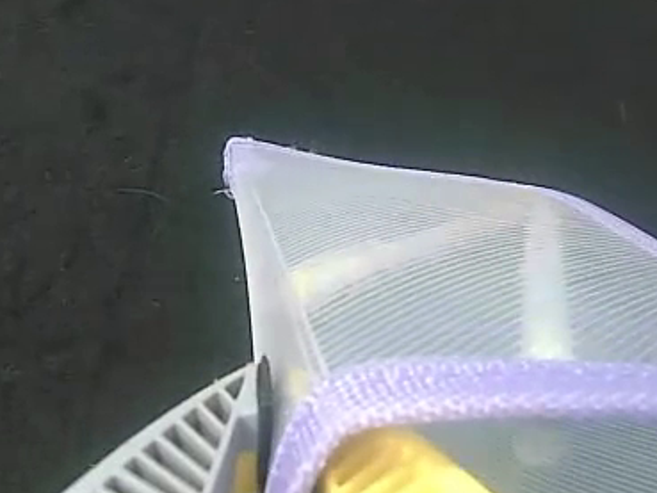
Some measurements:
How far is the surface at column 70, row 4 away from the surface at column 155, row 210? I need it in centimetres. Round it.
10 centimetres

How far is the surface at column 162, row 61 away from the surface at column 227, row 460? I need it in centimetres. Round it.
24 centimetres

How far is the surface at column 177, row 242 away from the surface at column 141, row 454? I need it in centimetres. Round it.
18 centimetres

Of the two, the surface at column 227, row 460 and the surface at column 155, row 210, which one is farther back?
The surface at column 155, row 210

Is the surface at column 177, row 242 out past 13 centimetres from the camera?
Yes

Say the depth of the surface at column 70, row 4. I need it in centimetres. Round it.
33 centimetres

nearer the camera? the surface at column 141, row 454 or the surface at column 162, row 61
The surface at column 141, row 454

Where along the depth axis is the surface at column 595, row 80, counting from the camera? I need it in centimetres. Round it.
33 centimetres

